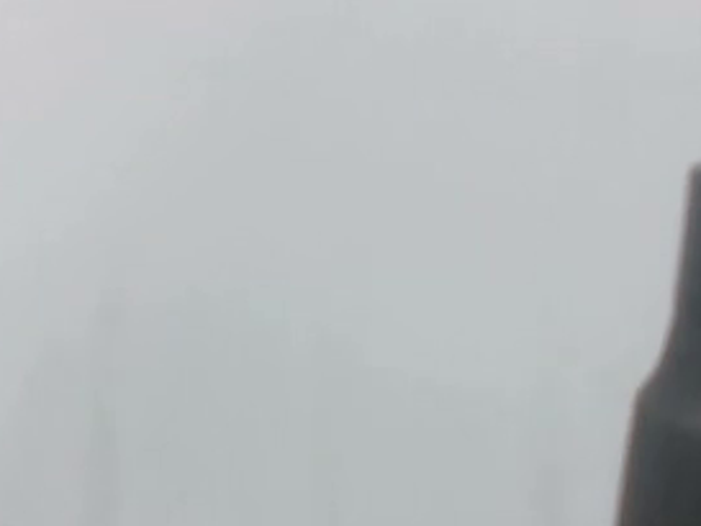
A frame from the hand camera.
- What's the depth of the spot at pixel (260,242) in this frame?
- The camera is 14.1 inches from the spot at pixel (260,242).
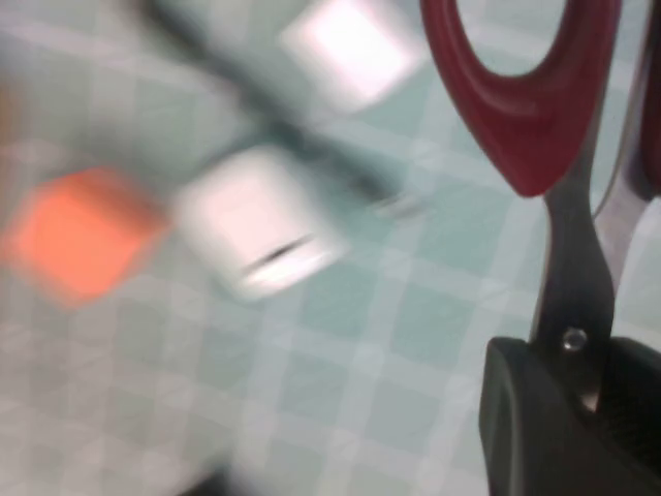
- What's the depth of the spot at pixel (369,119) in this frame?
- The camera is 9.5 inches from the spot at pixel (369,119).
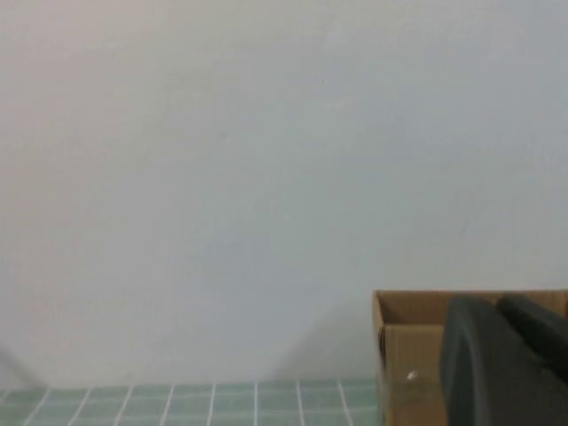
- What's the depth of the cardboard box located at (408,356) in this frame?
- The camera is 17.6 inches from the cardboard box located at (408,356).
